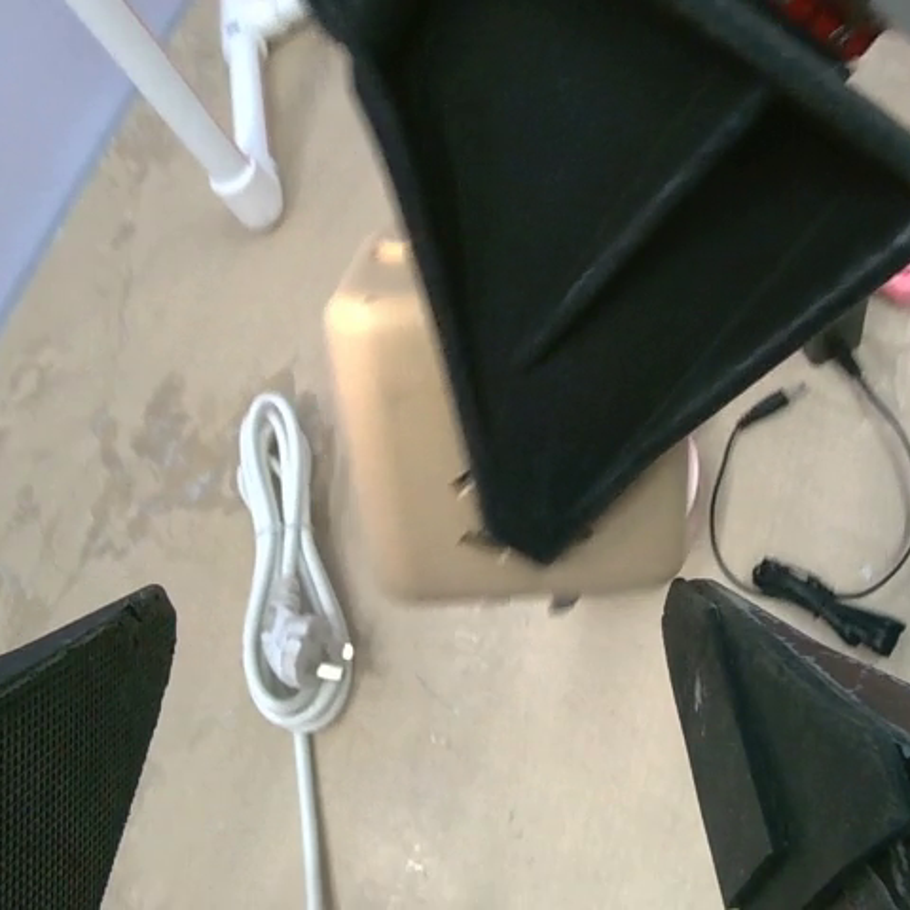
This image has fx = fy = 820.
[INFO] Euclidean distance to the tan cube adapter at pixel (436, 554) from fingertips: 13 mm
